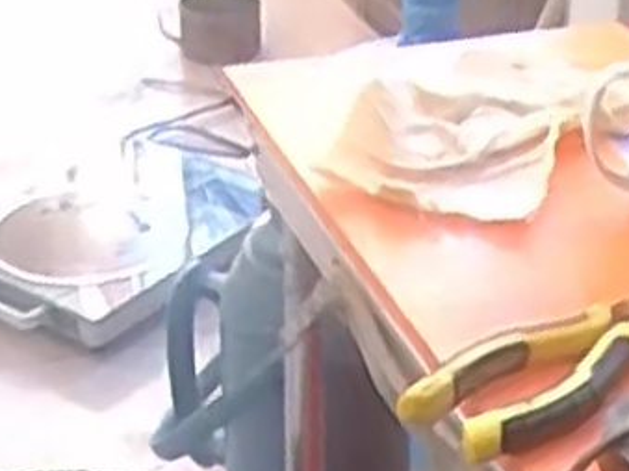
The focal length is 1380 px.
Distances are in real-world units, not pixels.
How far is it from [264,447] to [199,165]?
842 millimetres

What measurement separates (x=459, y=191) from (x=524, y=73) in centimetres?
12.9

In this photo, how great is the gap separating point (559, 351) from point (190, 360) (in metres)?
0.597

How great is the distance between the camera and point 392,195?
67.5 cm

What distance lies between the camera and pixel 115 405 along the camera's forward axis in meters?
1.513

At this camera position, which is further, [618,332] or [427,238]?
[427,238]

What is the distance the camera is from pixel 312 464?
915 mm

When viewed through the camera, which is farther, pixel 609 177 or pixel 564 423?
pixel 609 177

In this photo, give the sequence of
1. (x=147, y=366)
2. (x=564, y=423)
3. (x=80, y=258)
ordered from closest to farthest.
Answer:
(x=564, y=423)
(x=147, y=366)
(x=80, y=258)

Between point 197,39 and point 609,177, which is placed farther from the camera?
point 197,39

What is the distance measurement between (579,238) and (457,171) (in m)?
0.071

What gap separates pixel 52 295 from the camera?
1.539 metres

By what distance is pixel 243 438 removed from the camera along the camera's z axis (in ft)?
3.412

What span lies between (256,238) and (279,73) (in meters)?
0.218

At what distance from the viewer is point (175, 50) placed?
2091 millimetres

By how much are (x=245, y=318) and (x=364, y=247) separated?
0.452 m

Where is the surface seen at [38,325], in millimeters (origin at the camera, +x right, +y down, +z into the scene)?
(-291, 95, 1472)

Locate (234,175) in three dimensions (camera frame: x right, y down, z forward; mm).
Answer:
(-105, -79, 1815)

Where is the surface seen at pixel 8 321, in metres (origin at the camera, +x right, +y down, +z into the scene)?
(-0.325, 0.091, 1.485)

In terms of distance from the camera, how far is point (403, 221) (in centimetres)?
66.0

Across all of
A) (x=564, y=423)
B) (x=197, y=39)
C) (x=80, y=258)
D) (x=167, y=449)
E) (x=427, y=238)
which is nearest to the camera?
(x=564, y=423)

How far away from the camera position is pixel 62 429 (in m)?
1.521

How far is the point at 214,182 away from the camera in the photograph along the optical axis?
6.065 feet
